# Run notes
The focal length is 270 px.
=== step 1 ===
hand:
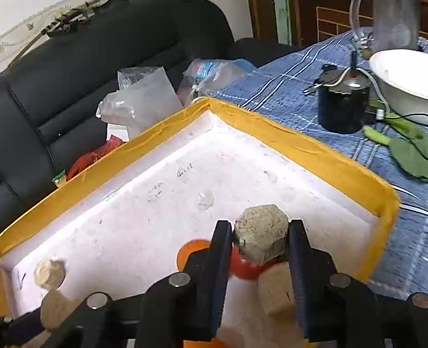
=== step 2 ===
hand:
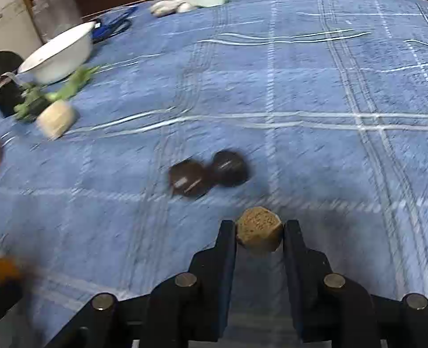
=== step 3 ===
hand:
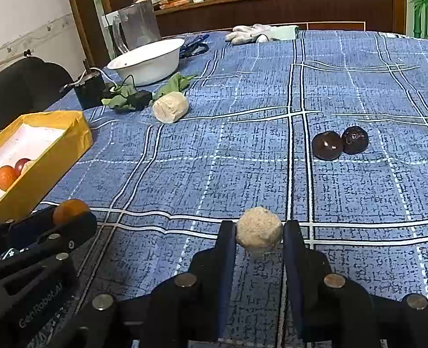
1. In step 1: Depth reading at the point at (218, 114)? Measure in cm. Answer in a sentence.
The camera sees the point at (218, 114) at a depth of 29.4cm.
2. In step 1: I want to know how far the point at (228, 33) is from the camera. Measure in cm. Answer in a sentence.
The point at (228, 33) is at a depth of 110.9cm.
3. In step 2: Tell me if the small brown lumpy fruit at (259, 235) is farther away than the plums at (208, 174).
No
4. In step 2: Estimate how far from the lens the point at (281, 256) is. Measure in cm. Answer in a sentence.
The camera is separated from the point at (281, 256) by 13.7cm.
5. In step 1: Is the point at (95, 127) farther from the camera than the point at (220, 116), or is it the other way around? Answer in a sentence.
Measured from the camera, the farther of the point at (95, 127) and the point at (220, 116) is the point at (95, 127).
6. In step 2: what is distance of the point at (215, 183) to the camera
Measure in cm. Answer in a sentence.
The point at (215, 183) lies at roughly 16.7cm from the camera.
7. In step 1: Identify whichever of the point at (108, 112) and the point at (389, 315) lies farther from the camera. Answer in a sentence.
Between the point at (389, 315) and the point at (108, 112), the one that lies farther from the camera is the point at (108, 112).
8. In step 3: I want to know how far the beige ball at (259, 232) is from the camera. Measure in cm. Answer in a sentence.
The camera depth at the beige ball at (259, 232) is 11.5cm.
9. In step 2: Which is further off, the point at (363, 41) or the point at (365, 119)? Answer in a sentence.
Out of the point at (363, 41) and the point at (365, 119), the one further from the camera is the point at (363, 41).
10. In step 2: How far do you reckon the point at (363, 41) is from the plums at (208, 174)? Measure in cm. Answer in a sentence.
The straight-line distance between the point at (363, 41) and the plums at (208, 174) is 24.0cm.
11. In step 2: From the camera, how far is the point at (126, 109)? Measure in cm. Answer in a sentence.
The camera's distance to the point at (126, 109) comes out to 25.9cm.
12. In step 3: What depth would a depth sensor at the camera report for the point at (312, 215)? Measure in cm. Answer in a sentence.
From the lens, the point at (312, 215) is about 18.1cm away.
